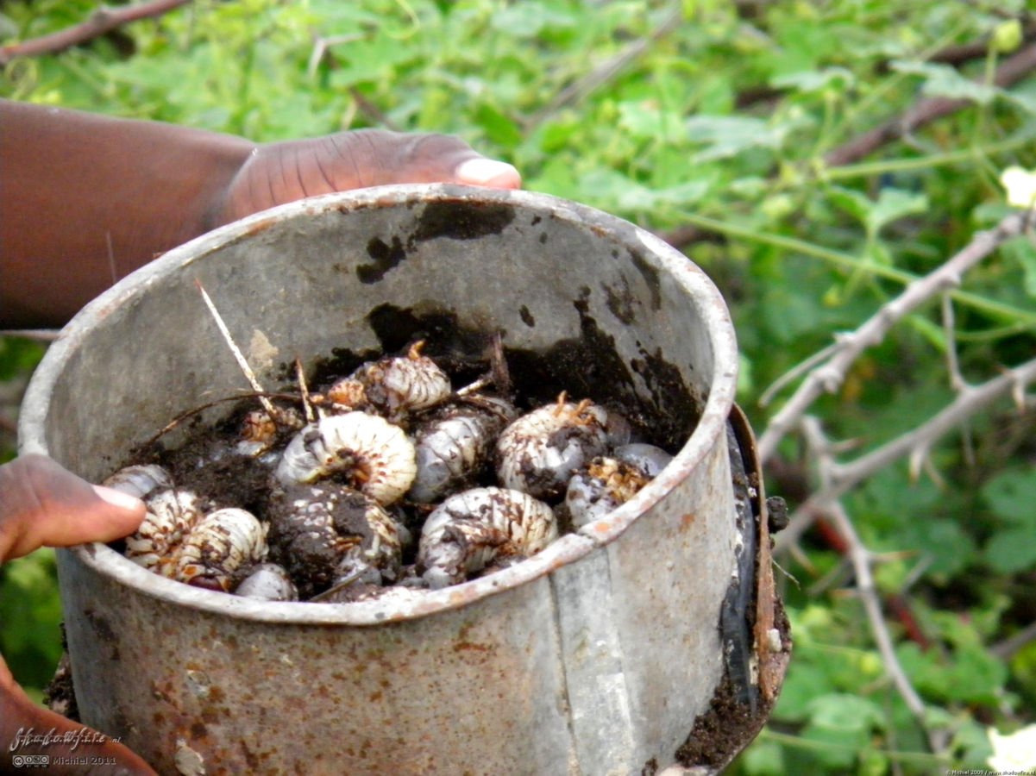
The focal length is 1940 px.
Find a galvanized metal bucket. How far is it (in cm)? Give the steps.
Position in the image: (460, 647)
Edge pixels: (25, 450), (730, 497)
Apparent size = sqrt((730 - 25)^2 + (497 - 450)^2) = 707 px
Real size: about 18.5 cm
Distance = focal length * real size / apparent size = 1940 * 18.5 / 707 = 50.8 cm
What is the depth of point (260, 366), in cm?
61.9
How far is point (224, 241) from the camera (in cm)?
58.3
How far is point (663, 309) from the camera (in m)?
0.57
